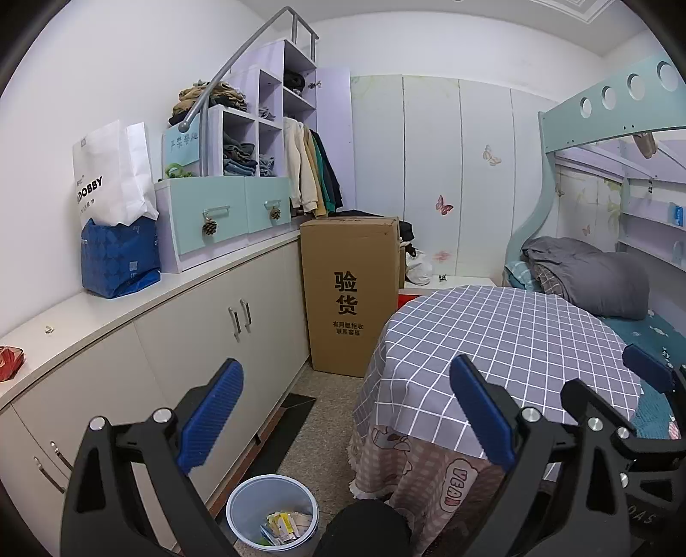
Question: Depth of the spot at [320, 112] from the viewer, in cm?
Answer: 152.1cm

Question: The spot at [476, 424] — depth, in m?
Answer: 0.082m

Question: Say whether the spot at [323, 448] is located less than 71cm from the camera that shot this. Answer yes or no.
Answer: no

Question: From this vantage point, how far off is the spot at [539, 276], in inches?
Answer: 46.0in

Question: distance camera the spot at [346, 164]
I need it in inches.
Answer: 64.3in

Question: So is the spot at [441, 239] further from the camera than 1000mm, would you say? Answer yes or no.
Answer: yes

